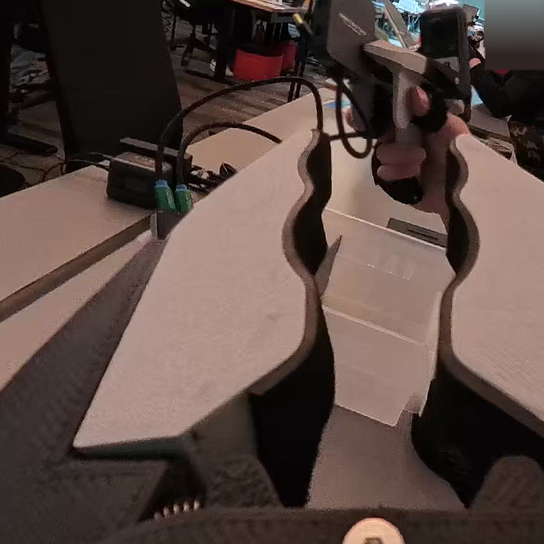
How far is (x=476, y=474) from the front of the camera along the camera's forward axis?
0.459 meters

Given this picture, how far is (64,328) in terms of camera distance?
3.41 inches

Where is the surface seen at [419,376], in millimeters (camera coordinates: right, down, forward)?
(135, 87, 477)

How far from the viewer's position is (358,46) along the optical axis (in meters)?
0.361

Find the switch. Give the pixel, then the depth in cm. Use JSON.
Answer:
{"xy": [344, 29], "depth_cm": 34.8}

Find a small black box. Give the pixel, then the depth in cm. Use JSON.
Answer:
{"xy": [136, 170], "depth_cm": 79.3}

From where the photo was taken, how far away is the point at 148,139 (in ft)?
4.188

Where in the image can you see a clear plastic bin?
[377, 327]

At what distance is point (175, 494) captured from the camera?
70 millimetres

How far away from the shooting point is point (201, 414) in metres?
0.072

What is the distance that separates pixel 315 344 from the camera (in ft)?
0.258

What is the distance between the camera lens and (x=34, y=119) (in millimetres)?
2999
